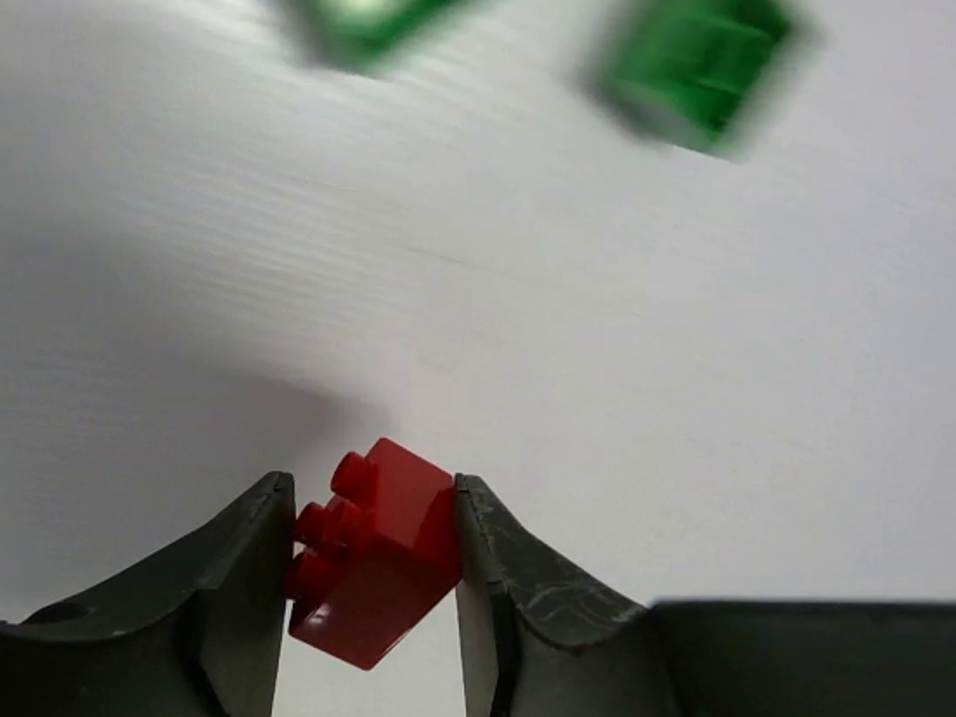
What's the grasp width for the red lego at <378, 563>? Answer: Something like 1.2 in.
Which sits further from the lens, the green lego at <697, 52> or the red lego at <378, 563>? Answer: That's the green lego.
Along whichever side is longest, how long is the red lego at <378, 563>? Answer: 1.8 in end to end.
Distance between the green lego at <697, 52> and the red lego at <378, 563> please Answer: It's about 5.2 in.
